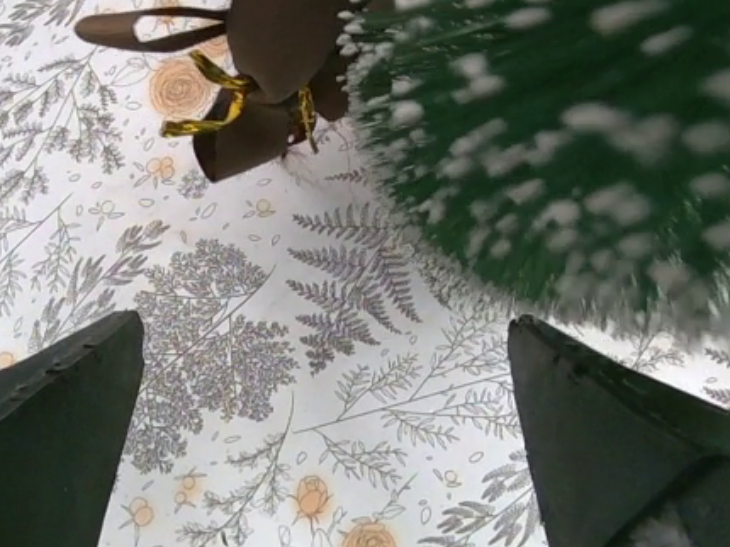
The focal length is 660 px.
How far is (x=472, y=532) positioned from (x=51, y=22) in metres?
0.394

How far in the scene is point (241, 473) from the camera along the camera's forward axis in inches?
14.10

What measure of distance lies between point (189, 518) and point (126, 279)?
0.137 meters

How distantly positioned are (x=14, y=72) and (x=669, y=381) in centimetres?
42.6

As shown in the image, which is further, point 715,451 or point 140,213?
point 140,213

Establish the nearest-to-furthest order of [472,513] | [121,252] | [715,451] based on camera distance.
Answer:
[715,451] → [472,513] → [121,252]

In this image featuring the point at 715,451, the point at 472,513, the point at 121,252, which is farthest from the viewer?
the point at 121,252

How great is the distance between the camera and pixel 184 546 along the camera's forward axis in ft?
1.163

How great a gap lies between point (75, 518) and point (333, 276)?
0.266m

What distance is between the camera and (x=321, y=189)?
0.379 metres

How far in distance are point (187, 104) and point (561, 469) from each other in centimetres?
33.7

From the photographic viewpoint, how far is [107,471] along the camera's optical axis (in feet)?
0.404

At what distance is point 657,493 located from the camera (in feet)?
0.276

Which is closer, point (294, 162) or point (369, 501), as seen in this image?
point (369, 501)

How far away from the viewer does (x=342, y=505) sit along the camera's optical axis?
0.353 meters

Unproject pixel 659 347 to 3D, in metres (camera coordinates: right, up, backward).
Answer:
(0.153, -0.038, -0.355)

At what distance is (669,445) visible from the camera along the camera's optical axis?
0.267 ft

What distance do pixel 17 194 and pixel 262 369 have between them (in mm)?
186

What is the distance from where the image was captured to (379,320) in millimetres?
366

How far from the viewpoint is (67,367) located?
10.4cm

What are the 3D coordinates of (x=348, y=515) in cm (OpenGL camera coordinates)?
(-0.9, -12.6, -35.2)

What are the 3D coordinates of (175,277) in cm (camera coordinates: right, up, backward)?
(-10.9, -0.2, -37.6)
